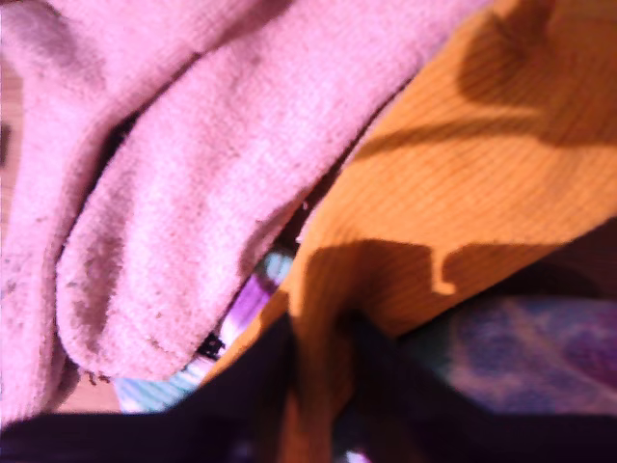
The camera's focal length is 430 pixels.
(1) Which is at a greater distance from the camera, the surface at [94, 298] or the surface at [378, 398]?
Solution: surface at [94, 298]
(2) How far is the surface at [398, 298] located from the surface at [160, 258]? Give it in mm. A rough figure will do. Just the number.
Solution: 77
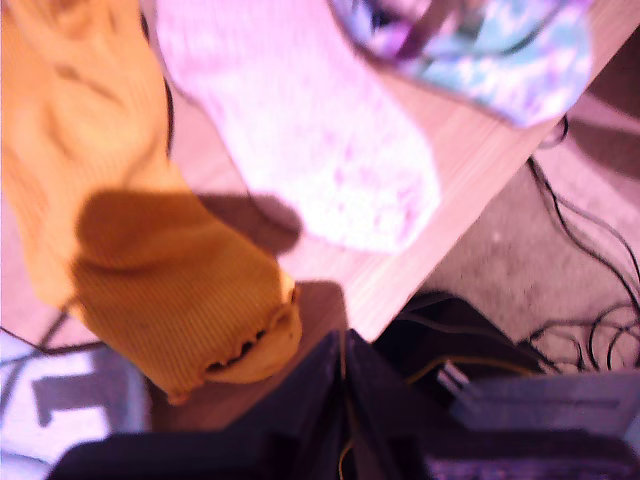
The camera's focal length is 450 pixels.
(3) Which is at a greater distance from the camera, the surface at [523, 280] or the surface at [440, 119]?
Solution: surface at [523, 280]
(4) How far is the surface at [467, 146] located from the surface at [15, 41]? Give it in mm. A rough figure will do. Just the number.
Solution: 227
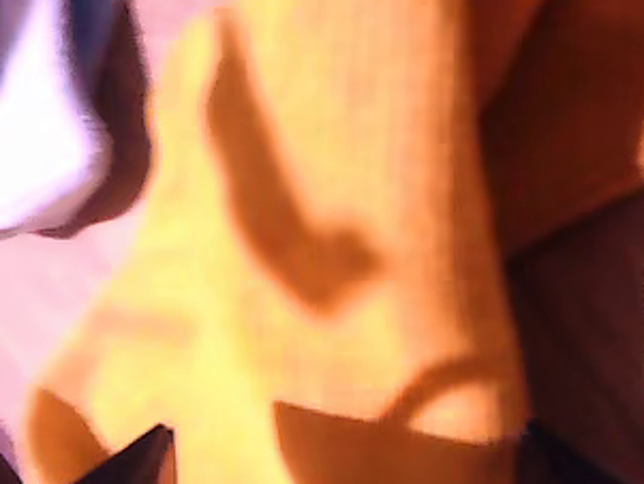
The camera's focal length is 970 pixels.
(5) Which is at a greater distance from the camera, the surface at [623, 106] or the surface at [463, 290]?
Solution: surface at [623, 106]
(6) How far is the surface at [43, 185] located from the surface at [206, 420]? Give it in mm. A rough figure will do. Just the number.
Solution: 78
